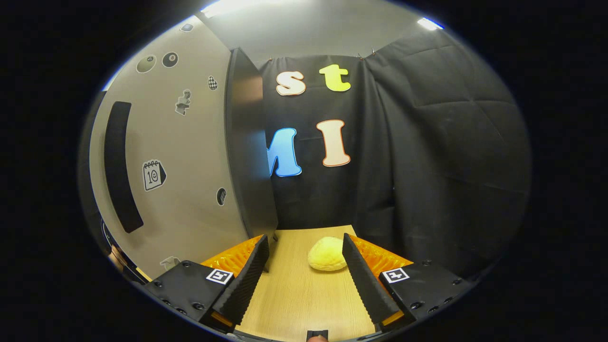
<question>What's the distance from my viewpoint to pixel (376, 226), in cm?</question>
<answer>~86.8 centimeters</answer>
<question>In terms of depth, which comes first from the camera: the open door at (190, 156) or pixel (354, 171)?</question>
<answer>The open door at (190, 156)</answer>
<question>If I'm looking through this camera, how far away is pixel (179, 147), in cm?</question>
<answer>~18.3 centimeters</answer>
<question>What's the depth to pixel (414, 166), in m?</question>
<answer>~0.586 meters</answer>
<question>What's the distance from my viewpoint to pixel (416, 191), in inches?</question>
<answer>~23.0 inches</answer>
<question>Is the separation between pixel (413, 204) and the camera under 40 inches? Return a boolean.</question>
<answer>True</answer>
